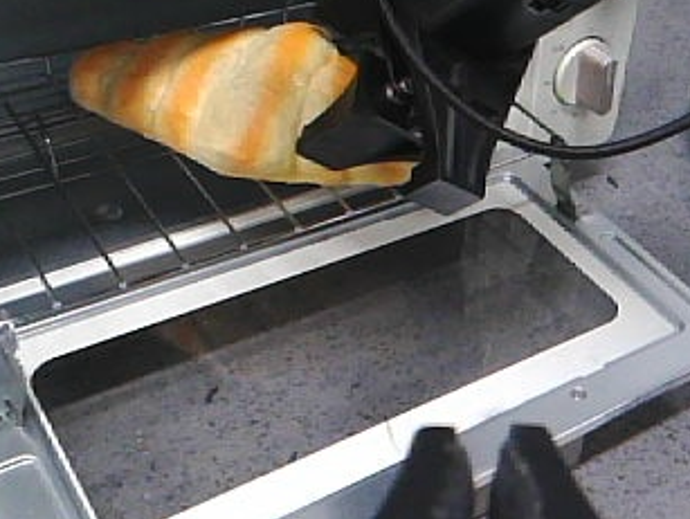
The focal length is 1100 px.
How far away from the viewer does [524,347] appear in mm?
484

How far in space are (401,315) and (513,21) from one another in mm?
183

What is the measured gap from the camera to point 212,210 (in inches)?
19.34

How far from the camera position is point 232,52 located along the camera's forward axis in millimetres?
451

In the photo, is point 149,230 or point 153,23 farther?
point 153,23

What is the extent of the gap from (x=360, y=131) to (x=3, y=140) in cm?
18.7

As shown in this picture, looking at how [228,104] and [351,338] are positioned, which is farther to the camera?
[351,338]

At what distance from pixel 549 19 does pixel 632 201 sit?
0.812ft

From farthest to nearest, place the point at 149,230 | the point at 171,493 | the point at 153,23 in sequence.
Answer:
the point at 153,23 → the point at 149,230 → the point at 171,493

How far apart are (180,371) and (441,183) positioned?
150 millimetres

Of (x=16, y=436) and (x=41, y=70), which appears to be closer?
(x=16, y=436)

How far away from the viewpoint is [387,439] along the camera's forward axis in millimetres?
401

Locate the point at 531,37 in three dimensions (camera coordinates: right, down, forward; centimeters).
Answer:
(6.1, -7.4, 35.8)

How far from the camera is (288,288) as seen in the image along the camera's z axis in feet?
1.68

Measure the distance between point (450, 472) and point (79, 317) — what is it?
358 millimetres

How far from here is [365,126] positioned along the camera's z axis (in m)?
0.43

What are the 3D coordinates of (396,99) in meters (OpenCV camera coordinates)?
(0.019, -0.060, 0.411)

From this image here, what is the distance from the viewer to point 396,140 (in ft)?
1.41

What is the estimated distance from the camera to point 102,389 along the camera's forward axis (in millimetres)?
463

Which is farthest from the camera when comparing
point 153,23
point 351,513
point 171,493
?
point 153,23

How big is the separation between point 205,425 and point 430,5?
0.19 m

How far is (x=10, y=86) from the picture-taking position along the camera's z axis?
551mm

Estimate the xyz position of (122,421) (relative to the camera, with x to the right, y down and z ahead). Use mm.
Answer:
(-85, 62, 450)
